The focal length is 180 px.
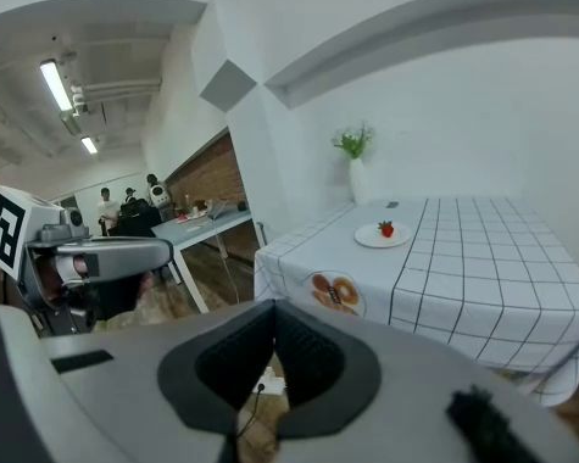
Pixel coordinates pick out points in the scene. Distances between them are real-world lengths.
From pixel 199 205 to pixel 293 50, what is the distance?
5.851ft

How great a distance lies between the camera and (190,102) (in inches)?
57.17

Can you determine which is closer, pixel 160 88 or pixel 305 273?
pixel 305 273

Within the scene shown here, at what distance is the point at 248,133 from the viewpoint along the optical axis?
984 mm

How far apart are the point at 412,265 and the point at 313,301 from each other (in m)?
0.25

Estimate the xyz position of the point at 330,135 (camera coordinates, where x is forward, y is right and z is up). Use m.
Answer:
(0.854, 0.219, 0.484)

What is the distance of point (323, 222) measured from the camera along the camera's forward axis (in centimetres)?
70.6

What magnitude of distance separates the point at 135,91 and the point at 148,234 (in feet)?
7.26

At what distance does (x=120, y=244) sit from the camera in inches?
4.86

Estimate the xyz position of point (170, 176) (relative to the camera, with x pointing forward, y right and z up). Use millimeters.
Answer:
(2886, -2208, 986)

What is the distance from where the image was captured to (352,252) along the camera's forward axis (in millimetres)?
453

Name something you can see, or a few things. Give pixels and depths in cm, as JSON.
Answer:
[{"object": "green sprig", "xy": [352, 146], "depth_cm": 69.2}]

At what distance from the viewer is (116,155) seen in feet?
12.11

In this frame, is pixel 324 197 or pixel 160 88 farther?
pixel 160 88

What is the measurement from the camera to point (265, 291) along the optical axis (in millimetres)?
588

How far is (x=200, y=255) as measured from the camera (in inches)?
109.29

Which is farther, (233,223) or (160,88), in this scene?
(160,88)

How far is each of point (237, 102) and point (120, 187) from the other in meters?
5.43
